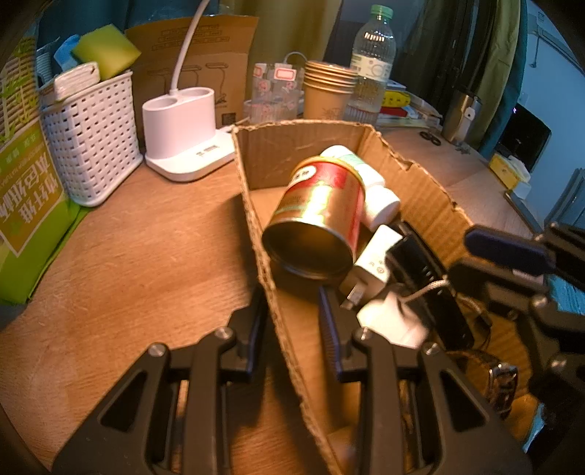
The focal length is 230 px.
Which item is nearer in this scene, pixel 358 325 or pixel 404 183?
pixel 358 325

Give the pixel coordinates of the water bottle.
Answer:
(373,65)

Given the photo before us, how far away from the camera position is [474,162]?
1.315ft

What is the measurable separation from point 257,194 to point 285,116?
0.423 feet

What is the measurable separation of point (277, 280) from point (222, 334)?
7.3 cm

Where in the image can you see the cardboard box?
(256,204)

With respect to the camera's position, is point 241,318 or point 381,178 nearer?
point 241,318

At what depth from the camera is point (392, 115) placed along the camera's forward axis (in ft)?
1.41

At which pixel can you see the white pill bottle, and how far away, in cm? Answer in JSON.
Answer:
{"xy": [369, 186], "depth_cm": 15.4}

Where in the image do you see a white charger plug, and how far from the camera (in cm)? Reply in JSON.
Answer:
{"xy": [373, 263], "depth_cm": 11.9}

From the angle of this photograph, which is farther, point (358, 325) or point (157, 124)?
point (157, 124)

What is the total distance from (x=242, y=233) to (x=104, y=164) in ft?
0.52

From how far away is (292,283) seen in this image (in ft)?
0.48

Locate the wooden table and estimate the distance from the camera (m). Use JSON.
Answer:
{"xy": [146, 255], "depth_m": 0.142}

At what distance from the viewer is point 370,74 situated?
240 mm

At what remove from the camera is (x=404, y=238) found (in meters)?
0.11

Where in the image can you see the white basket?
[91,128]

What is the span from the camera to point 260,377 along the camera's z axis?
10.5cm

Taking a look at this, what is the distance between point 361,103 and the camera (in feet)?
0.92

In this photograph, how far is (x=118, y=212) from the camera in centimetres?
16.4

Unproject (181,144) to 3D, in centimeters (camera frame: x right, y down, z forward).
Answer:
(-11.8, -9.9, 20.8)

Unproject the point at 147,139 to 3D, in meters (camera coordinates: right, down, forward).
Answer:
(-0.152, -0.103, 0.189)

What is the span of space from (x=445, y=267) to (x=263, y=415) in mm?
146
